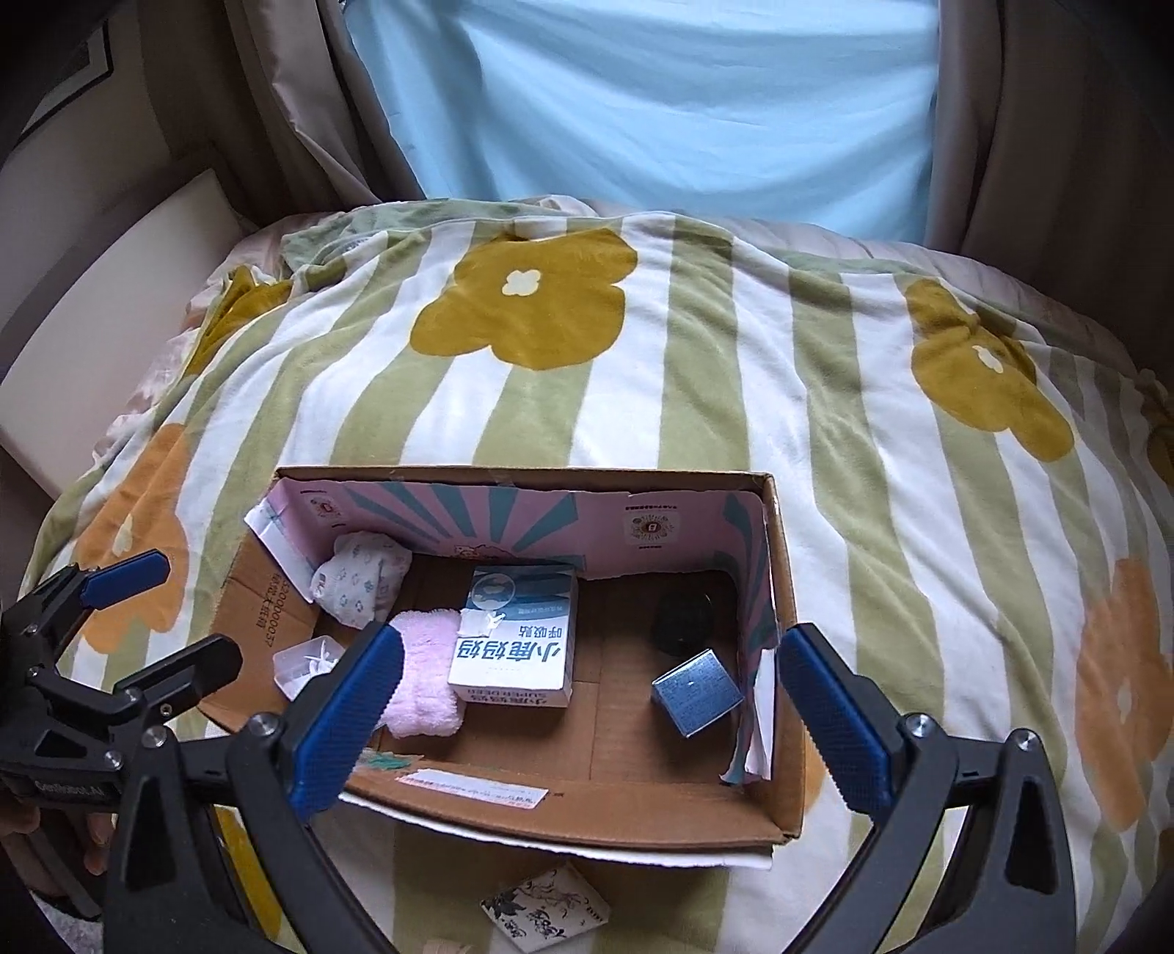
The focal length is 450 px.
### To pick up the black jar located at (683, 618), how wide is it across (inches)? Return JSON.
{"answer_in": 1.5}

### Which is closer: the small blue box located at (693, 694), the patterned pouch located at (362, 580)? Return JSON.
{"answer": "small blue box"}

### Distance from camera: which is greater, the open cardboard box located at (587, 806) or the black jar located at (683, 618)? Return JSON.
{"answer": "black jar"}

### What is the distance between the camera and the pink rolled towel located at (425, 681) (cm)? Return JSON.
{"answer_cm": 23.1}

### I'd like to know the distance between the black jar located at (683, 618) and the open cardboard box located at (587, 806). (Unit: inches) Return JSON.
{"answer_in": 5.0}

